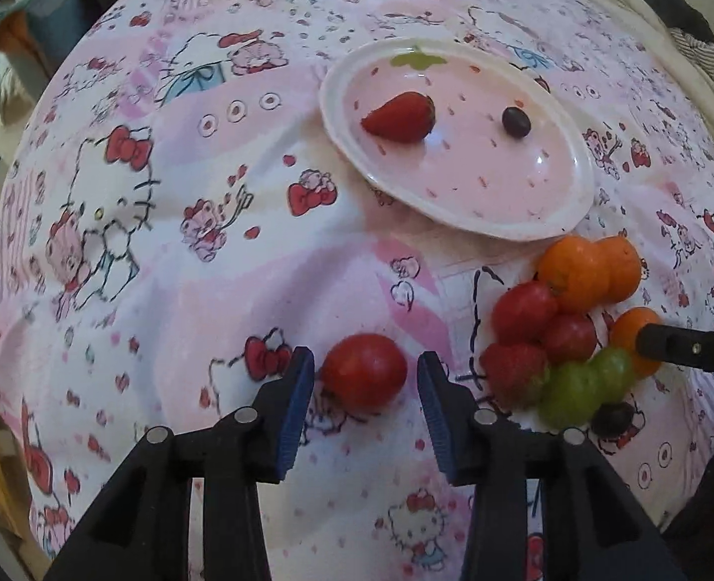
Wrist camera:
Do you think point (x=230, y=358) or the bed sheet located at (x=214, y=260) is closer to the camera? Point (x=230, y=358)
Determine whether point (x=467, y=428) or point (x=329, y=225) is closer to the camera. Point (x=467, y=428)
What's the distance from my viewpoint to point (x=424, y=273)? I need it in inches. Roughly 5.9 in
Determine whether point (x=475, y=351) or point (x=610, y=136) is closer to the camera. Point (x=475, y=351)
